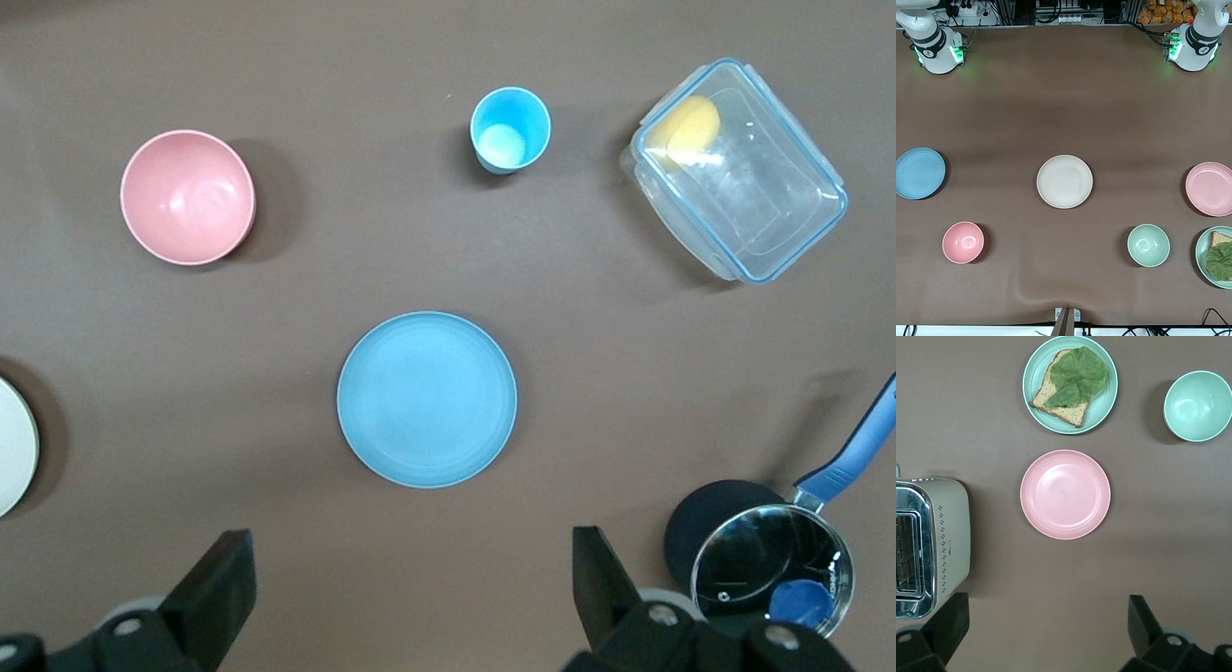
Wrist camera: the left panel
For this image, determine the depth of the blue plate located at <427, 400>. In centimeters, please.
Approximately 62.3 cm.
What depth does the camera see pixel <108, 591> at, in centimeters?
Approximately 64.3 cm.
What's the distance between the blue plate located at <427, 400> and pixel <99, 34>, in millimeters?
Approximately 540 mm.
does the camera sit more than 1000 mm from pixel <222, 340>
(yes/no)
No.
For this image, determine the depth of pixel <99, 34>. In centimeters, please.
Approximately 58.5 cm.
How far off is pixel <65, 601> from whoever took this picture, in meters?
Approximately 0.643 m.
